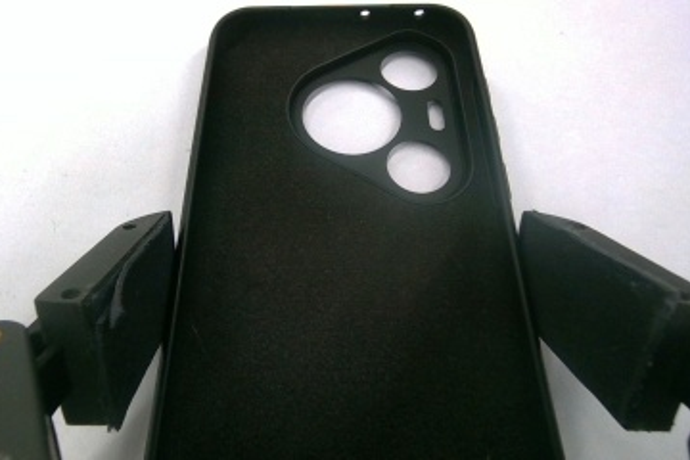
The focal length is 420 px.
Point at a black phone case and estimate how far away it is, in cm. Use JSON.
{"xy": [353, 349], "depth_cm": 8.0}
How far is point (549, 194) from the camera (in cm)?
11.3
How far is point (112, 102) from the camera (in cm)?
13.1
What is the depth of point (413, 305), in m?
0.083
